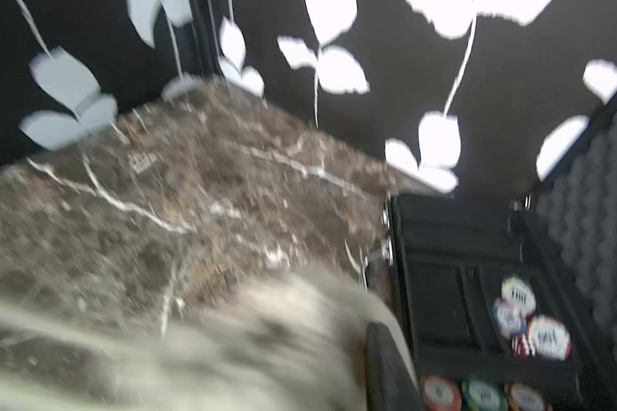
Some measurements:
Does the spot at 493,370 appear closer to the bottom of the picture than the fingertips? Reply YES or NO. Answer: YES
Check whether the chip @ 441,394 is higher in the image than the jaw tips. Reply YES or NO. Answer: NO
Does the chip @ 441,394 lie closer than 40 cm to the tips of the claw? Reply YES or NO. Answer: YES
